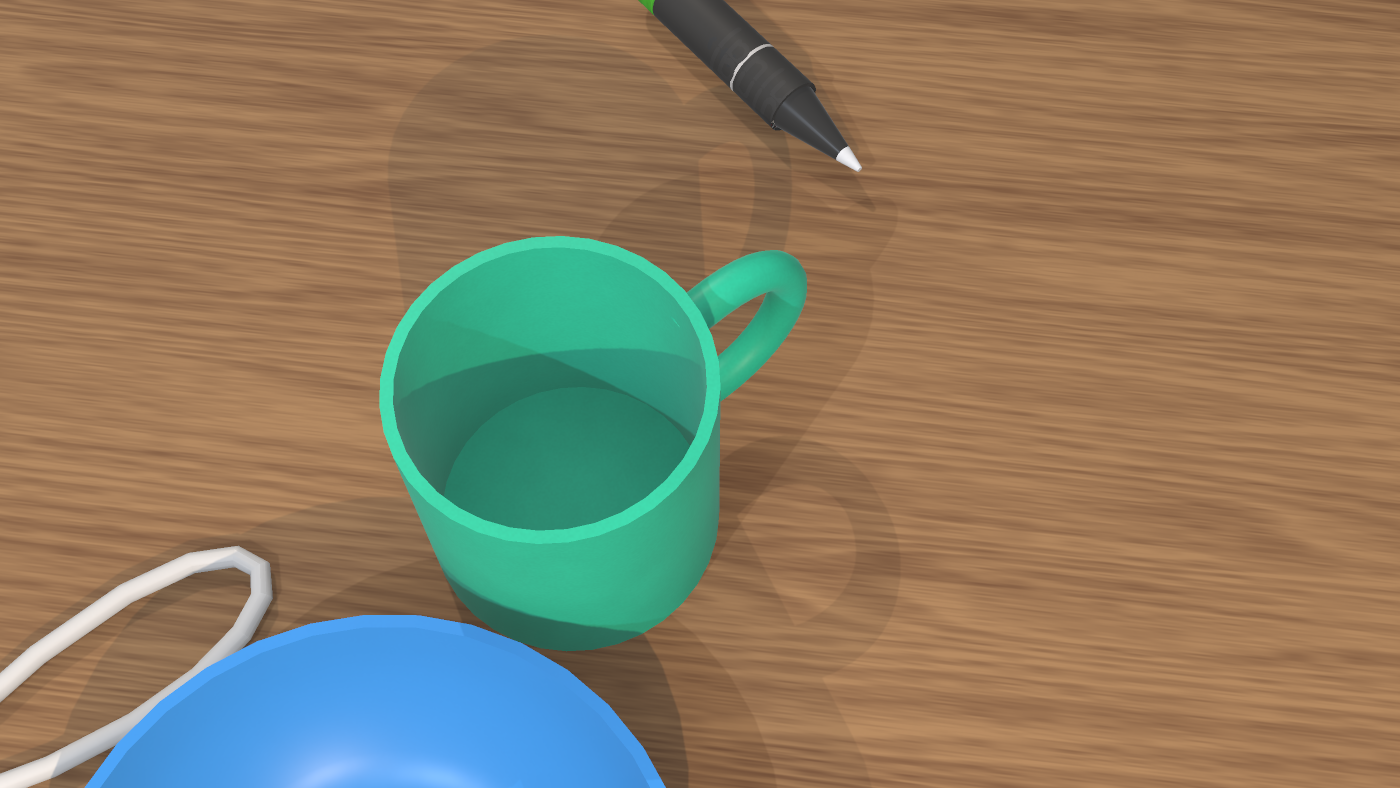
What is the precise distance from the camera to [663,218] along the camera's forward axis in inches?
18.79

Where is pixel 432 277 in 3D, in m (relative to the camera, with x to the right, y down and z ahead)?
(-0.075, -0.033, 0.469)

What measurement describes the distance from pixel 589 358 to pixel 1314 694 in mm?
200

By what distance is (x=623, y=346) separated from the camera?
422 millimetres

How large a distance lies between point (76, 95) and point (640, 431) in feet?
0.662

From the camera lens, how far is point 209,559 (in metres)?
0.428

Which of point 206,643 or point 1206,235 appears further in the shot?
point 1206,235

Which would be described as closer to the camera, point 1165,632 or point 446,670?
point 446,670

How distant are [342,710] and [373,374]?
9.9 centimetres

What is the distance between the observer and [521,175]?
0.484 metres

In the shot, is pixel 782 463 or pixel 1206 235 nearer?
pixel 782 463

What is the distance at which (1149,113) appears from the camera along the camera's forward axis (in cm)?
49.1

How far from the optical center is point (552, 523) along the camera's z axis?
0.434m

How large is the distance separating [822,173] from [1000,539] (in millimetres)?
120

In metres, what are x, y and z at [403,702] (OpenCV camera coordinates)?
(-0.071, 0.073, 0.400)

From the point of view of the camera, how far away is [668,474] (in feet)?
1.441

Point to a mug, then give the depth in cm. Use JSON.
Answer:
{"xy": [574, 428], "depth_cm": 44.5}

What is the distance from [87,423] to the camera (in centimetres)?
45.1
